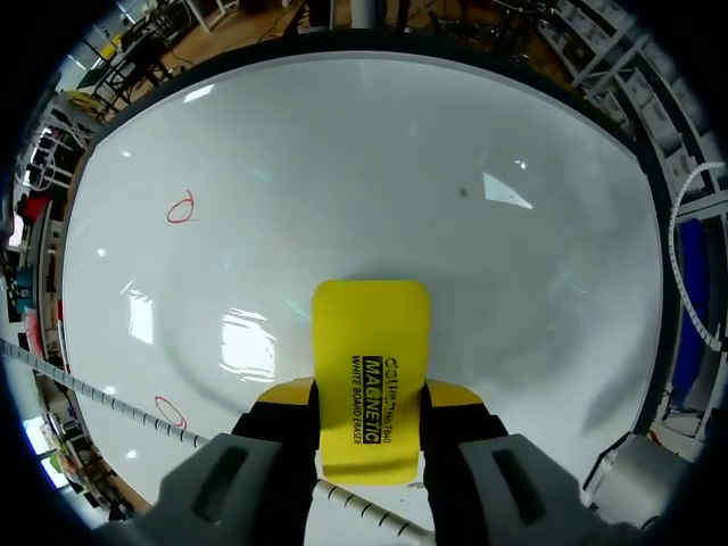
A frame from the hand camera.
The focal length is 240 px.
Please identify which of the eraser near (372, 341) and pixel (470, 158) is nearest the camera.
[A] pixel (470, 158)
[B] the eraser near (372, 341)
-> B
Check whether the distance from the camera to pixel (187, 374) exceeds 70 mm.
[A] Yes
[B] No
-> A
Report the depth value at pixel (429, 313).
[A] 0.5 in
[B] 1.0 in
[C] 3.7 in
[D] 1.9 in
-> C
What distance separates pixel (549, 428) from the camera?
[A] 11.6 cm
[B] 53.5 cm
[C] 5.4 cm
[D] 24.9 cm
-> A
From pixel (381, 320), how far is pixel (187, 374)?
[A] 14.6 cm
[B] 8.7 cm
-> A
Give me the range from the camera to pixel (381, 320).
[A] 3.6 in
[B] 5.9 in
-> A
